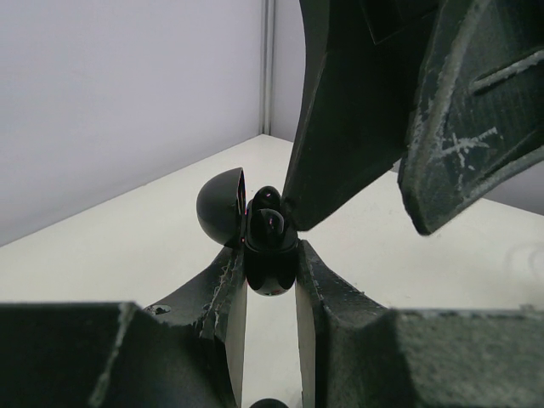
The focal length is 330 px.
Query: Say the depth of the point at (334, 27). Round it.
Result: 12 centimetres
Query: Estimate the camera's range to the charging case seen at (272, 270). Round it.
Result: 12 centimetres
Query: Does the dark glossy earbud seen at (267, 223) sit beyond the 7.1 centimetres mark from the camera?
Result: yes
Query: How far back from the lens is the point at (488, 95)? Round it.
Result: 8 centimetres
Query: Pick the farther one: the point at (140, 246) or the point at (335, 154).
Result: the point at (140, 246)
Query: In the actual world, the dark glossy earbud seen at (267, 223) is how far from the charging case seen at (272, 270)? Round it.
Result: 2 centimetres
